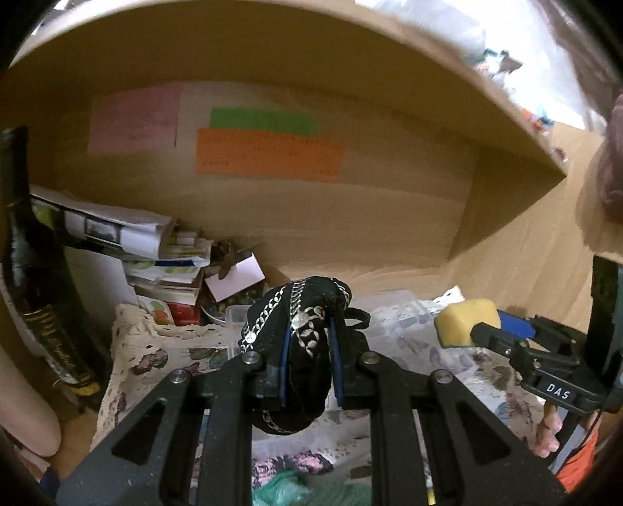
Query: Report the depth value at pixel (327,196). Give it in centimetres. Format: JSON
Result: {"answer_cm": 35.5}
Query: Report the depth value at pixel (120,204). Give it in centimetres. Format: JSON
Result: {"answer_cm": 25.8}
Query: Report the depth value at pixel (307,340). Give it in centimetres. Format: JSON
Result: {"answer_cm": 9.6}
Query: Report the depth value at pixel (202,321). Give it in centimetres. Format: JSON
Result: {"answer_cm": 27.2}
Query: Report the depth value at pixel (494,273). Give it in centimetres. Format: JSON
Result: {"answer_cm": 37.5}
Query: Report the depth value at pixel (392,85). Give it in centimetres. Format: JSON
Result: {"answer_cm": 17.9}
